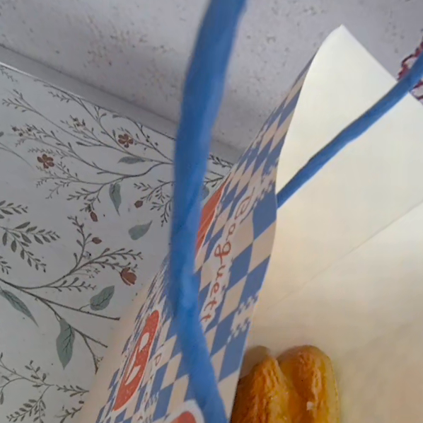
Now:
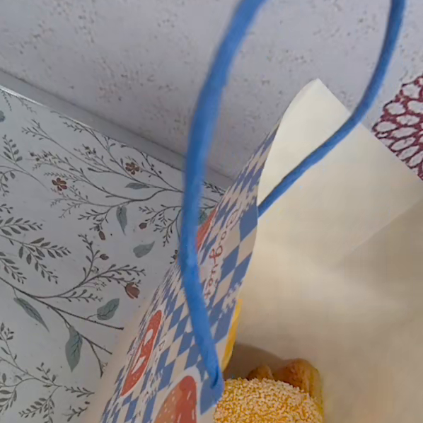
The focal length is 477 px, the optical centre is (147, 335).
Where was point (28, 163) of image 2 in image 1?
[10, 139]
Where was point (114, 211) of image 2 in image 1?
[106, 189]
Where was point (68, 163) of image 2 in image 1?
[55, 137]
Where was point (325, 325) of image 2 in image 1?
[344, 315]
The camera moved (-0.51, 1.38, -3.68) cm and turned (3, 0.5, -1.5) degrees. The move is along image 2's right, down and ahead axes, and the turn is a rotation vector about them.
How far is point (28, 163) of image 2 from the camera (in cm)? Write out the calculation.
In image 1: (10, 139)
Lens distortion: small, but non-square pixels can throw off triangulation
Depth ~ 48.3 cm
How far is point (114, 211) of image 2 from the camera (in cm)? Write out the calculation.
In image 1: (106, 189)
Lens distortion: small, but non-square pixels can throw off triangulation
Depth ~ 50.5 cm
